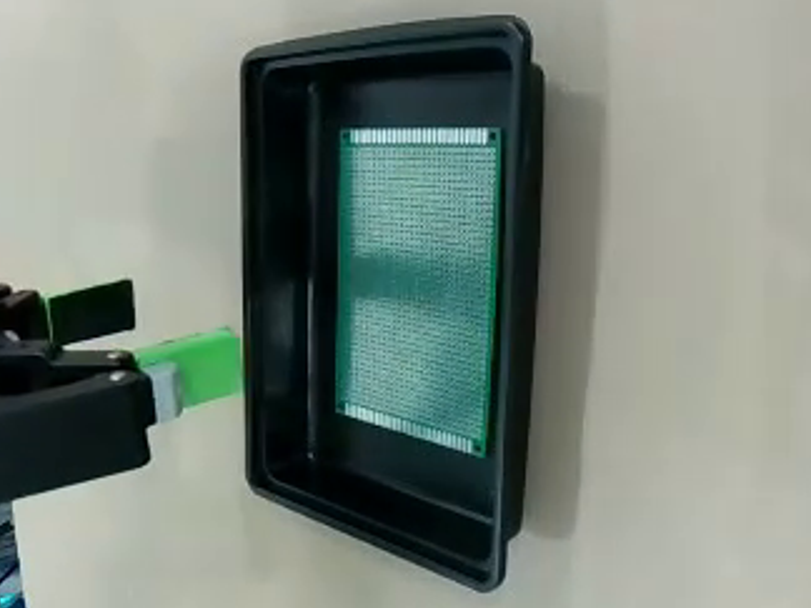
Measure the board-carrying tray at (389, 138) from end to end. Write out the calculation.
True span ≈ 18.9 cm
Opposite edges: (391, 28), (391, 551)
Span in the image = 551 - 28 = 523 px
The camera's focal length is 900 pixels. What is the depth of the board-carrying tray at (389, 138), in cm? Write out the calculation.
Depth = focal length · true span / span in the image = 900 · 18.9 / 523 = 32.5 cm
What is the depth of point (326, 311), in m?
0.377
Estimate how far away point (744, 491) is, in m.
0.250
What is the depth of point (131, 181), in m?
0.479
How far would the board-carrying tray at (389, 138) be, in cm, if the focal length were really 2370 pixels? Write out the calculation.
Depth = focal length · true span / span in the image = 2370 · 18.9 / 523 = 85.6 cm
